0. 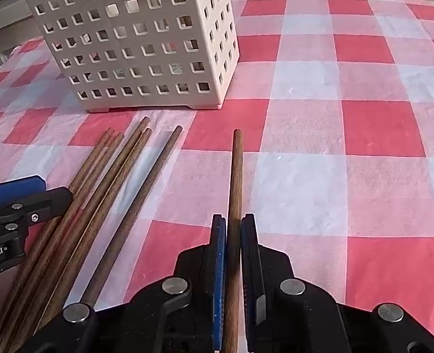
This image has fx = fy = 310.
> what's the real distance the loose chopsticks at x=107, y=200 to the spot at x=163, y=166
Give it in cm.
4.5
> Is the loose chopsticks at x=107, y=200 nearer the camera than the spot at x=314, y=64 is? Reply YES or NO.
YES
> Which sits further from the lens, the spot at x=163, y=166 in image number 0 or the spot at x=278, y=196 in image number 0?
spot at x=163, y=166 in image number 0
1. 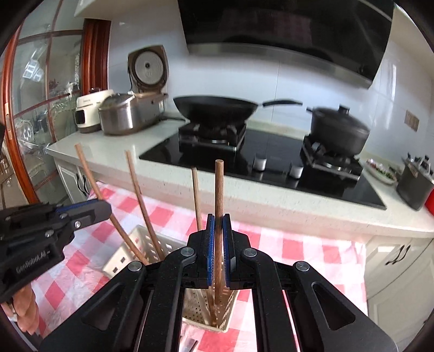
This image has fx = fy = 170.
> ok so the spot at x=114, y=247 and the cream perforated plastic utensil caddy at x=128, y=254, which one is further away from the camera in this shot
spot at x=114, y=247
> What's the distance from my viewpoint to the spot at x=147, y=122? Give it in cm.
71.0
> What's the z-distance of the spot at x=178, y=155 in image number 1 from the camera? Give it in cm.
49.4
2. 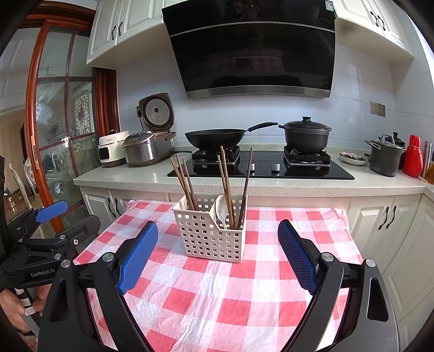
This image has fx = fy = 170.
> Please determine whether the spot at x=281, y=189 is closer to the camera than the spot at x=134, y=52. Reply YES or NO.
YES
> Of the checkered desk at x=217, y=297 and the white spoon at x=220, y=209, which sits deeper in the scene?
white spoon
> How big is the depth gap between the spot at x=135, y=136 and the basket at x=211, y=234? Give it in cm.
52.0
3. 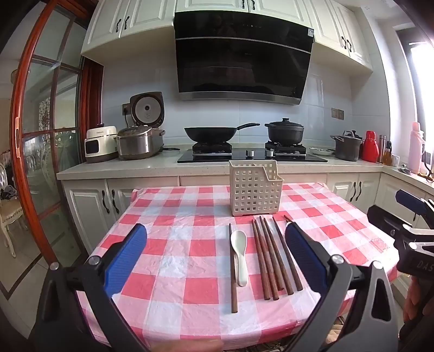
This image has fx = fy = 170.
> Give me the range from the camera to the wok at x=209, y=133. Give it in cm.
85.4
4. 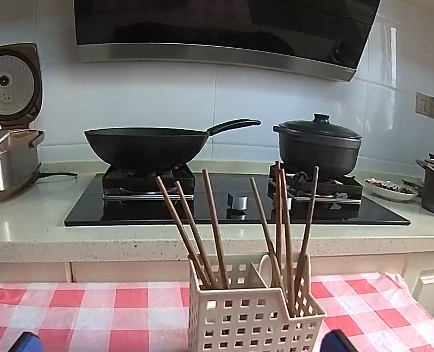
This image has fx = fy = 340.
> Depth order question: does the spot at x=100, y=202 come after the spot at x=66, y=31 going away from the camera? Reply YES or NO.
NO
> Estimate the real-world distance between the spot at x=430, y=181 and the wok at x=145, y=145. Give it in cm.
85.3
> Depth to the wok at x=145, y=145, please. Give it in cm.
71.7
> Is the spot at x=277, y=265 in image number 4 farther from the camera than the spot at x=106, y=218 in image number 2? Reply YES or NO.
NO
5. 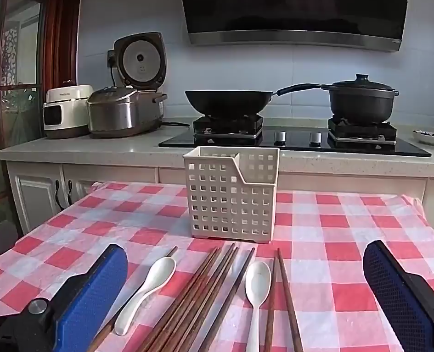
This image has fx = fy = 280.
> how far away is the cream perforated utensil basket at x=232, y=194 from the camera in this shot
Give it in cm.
45.1
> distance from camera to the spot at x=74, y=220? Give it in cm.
56.5
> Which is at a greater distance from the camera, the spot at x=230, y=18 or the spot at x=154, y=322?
spot at x=230, y=18
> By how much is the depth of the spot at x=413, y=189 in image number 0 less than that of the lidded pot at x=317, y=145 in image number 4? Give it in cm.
65.9
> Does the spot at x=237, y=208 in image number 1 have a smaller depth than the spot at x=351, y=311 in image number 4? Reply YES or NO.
YES
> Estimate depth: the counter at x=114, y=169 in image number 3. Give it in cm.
67.8
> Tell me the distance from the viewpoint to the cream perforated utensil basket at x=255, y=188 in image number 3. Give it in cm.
44.7
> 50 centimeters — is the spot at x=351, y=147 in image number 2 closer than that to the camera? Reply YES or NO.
NO
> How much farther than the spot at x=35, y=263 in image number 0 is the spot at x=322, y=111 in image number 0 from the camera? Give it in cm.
3.6
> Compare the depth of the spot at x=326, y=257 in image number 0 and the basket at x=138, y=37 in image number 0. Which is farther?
basket at x=138, y=37 in image number 0
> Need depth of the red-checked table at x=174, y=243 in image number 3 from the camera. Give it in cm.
35.5
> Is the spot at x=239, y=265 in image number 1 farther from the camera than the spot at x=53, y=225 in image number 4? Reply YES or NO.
NO
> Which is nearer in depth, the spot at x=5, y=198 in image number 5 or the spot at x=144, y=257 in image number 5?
spot at x=144, y=257 in image number 5
